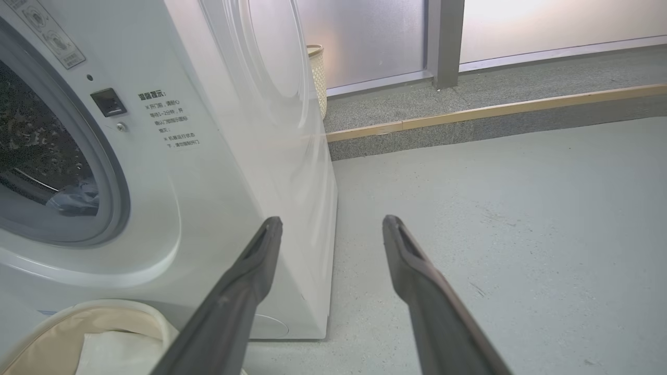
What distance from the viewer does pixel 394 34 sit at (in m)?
1.018

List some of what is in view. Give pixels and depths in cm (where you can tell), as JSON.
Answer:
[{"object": "raised kerb", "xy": [469, 112], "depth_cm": 89.1}, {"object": "woven bin", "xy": [317, 78]}]

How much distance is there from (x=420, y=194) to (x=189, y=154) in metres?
0.688

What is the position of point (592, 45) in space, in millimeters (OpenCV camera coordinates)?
(1090, -590, 1003)

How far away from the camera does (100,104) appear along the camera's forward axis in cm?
22.0

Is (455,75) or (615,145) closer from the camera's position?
(615,145)

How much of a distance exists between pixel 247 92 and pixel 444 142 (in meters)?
0.870

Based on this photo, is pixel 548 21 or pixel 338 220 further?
pixel 548 21

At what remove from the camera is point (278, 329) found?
451 millimetres

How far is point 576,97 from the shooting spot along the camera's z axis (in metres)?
0.837

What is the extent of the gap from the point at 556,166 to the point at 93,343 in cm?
121.2

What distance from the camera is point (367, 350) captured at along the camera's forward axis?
0.472 m

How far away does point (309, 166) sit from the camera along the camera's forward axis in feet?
1.621

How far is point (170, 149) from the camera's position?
224 mm

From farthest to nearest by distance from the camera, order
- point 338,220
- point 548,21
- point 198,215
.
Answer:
point 548,21, point 338,220, point 198,215

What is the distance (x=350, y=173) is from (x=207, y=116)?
746 millimetres

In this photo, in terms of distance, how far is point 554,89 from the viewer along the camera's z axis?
0.890 metres

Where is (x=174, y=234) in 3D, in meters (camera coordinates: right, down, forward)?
(-0.197, 0.060, 0.320)
